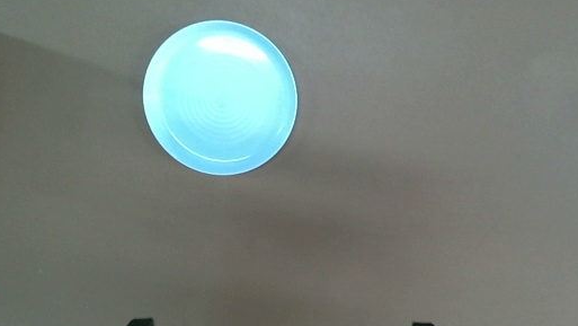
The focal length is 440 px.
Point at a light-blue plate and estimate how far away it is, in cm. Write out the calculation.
Position in the image: (219, 87)
Edge pixels: (220, 20), (220, 174)
Span in the image = 174 - 20 = 154 px
True span ≈ 18.6 cm
Distance from the camera = focal length × true span / span in the image = 440 × 18.6 / 154 = 53.1 cm
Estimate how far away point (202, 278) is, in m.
0.597
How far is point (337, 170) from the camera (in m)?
0.574
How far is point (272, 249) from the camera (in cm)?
59.3
